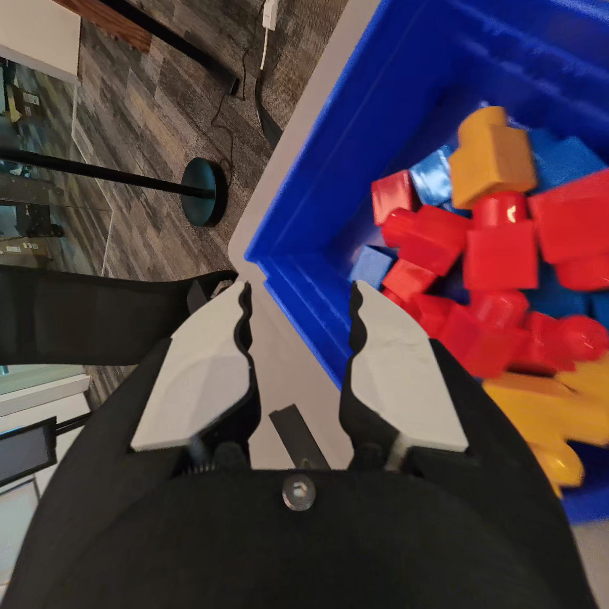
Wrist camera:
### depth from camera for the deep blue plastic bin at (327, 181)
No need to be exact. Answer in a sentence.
In camera coordinates, the deep blue plastic bin at (327, 181) has a depth of 22 centimetres.

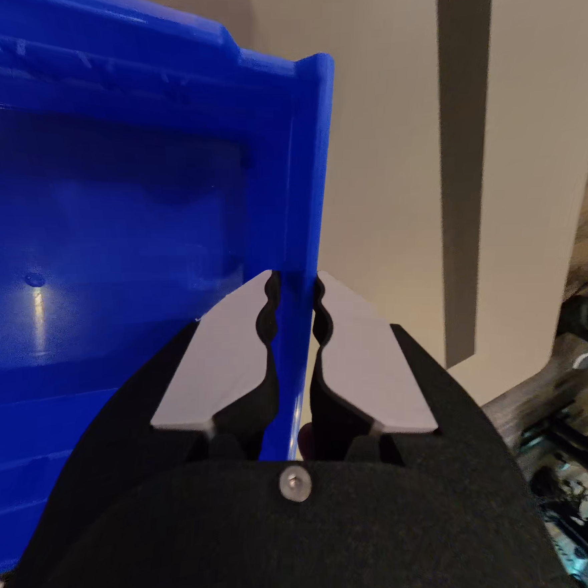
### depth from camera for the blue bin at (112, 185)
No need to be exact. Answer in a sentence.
In camera coordinates, the blue bin at (112, 185) has a depth of 16 centimetres.

